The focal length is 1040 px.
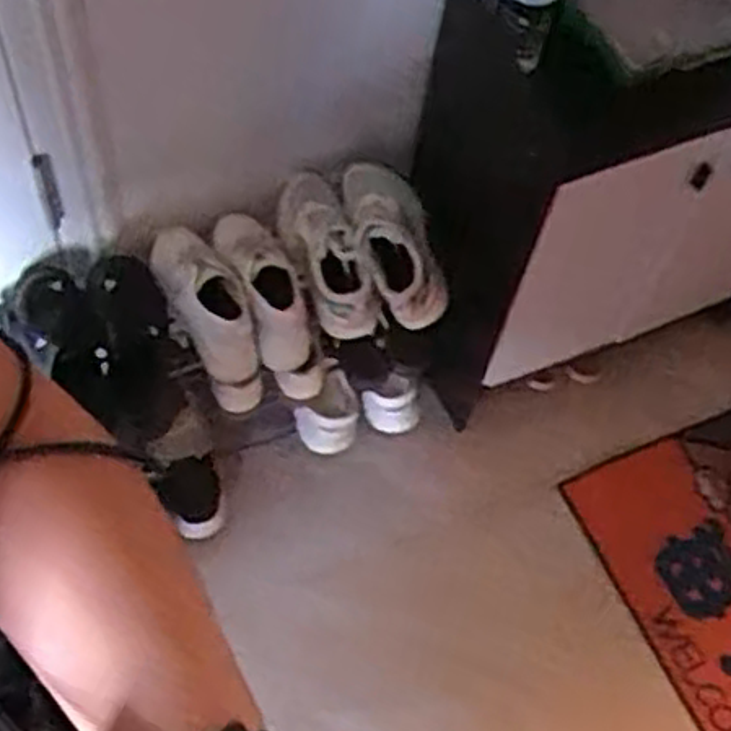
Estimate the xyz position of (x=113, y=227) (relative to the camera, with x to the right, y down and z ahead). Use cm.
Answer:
(-34.8, -19.1, 143.0)

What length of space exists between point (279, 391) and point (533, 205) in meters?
0.471

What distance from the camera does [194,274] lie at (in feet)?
4.721

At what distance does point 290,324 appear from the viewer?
4.810ft

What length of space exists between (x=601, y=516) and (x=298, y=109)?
87.5cm

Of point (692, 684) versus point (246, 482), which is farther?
point (246, 482)

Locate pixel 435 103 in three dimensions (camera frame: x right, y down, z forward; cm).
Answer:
(9.7, -36.4, 144.6)

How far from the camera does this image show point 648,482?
186.9cm

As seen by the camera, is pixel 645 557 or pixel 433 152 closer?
pixel 433 152

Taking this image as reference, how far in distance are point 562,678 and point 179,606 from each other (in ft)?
4.378

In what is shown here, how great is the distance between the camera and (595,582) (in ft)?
5.893

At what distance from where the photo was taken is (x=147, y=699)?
48.1 cm

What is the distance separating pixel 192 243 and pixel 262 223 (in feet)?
0.346

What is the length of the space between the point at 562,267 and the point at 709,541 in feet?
2.123

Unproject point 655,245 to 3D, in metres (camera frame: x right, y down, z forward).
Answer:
(0.429, -0.178, 1.543)

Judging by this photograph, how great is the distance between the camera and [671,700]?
170.0 cm

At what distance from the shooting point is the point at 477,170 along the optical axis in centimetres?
147.1

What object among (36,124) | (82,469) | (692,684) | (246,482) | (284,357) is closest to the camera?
(82,469)

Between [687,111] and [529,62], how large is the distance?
0.701 feet

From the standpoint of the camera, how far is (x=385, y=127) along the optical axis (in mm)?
1515

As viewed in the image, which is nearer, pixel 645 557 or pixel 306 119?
pixel 306 119

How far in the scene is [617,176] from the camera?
4.314 ft

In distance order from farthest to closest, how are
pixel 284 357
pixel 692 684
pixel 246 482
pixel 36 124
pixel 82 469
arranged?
pixel 246 482 → pixel 692 684 → pixel 284 357 → pixel 36 124 → pixel 82 469
